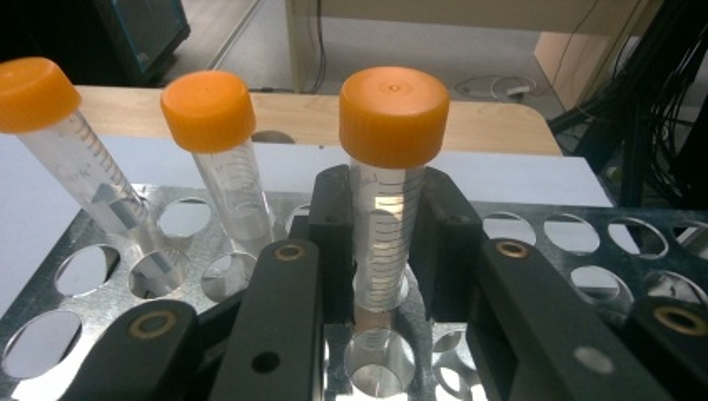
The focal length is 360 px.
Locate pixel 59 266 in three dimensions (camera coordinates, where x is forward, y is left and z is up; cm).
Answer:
(11.7, 9.5, -2.1)

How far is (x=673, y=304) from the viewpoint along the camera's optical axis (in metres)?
0.059

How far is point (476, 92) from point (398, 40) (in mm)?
597

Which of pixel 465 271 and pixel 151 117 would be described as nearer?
pixel 465 271

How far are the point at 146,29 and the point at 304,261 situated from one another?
1.719m

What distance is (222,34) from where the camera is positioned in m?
1.962

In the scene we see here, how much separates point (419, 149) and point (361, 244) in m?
0.033

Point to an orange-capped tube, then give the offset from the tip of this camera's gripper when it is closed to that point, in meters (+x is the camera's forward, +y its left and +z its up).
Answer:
(388, 192), offset (-0.040, 0.002, 0.008)

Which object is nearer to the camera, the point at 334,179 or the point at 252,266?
the point at 334,179

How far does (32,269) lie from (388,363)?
0.214 m

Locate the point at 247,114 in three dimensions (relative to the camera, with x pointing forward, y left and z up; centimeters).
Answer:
(9.0, 2.6, 2.1)

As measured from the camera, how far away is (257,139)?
0.306 metres

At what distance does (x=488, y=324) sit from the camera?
0.234ft

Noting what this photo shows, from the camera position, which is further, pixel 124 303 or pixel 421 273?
pixel 124 303

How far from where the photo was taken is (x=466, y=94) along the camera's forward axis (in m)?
1.606

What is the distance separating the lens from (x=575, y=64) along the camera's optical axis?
4.776ft

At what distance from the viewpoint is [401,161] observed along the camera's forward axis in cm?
6.3

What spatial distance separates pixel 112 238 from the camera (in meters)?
0.125
